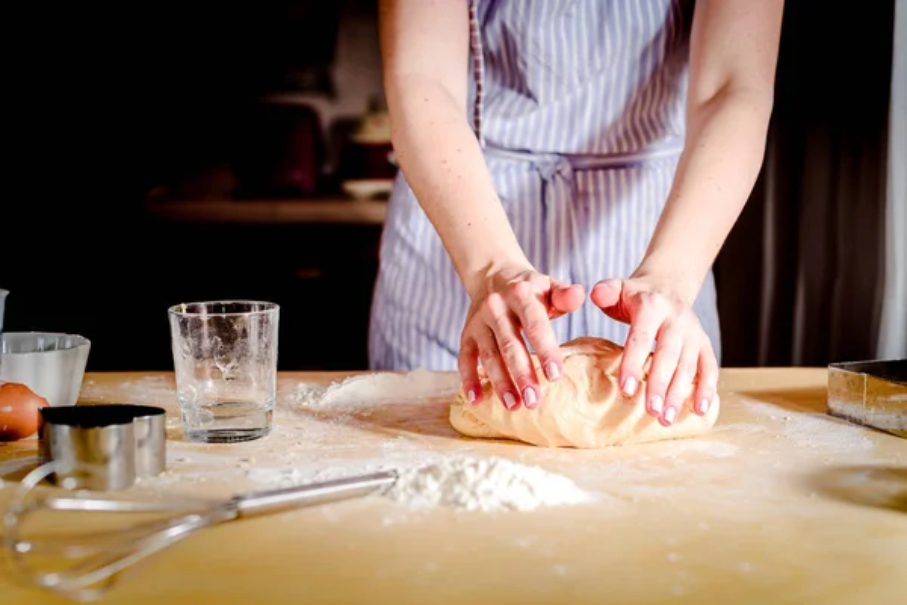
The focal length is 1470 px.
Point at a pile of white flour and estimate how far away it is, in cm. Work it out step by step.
Location: (484, 486)
Edge pixels: (393, 484), (590, 496)
Apparent size = √((590 − 393)² + (496 − 484)²) = 197 px
Physical size ≈ 12.3 cm
Distance = focal length × physical size ÷ apparent size = 1470 × 12.3 ÷ 197 = 91.8 cm
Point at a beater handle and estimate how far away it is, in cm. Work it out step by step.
Location: (312, 493)
Edge pixels: (235, 508), (396, 477)
Apparent size = √((396 − 235)² + (508 − 477)²) = 164 px
Physical size ≈ 10.2 cm
Distance = focal length × physical size ÷ apparent size = 1470 × 10.2 ÷ 164 = 91.4 cm
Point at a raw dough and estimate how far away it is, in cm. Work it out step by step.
Location: (578, 407)
Edge pixels: (451, 410), (717, 407)
Apparent size = √((717 − 451)² + (410 − 407)²) = 266 px
Physical size ≈ 19.0 cm
Distance = focal length × physical size ÷ apparent size = 1470 × 19.0 ÷ 266 = 105.0 cm
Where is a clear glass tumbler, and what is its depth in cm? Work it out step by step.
Location: (225, 368)
Edge pixels: (222, 301), (229, 442)
Apparent size = √((229 − 222)² + (442 − 301)²) = 141 px
Physical size ≈ 10.1 cm
Distance = focal length × physical size ÷ apparent size = 1470 × 10.1 ÷ 141 = 105.3 cm
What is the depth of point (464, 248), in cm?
115.5
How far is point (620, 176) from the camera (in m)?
1.406
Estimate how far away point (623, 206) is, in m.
1.407
